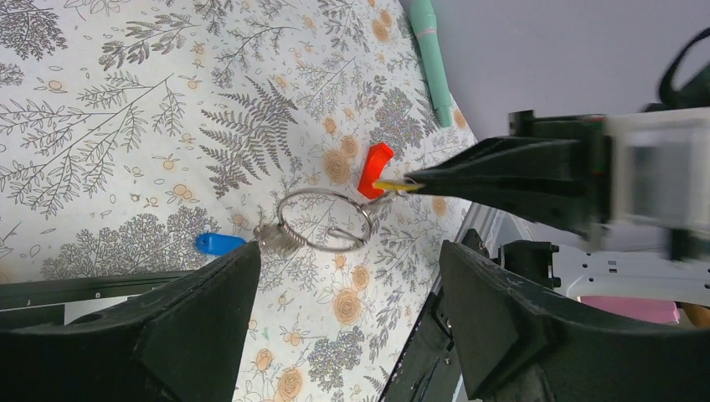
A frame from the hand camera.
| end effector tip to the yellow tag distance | 6in. |
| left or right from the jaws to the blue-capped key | Left. |
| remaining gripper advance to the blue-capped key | 4in. |
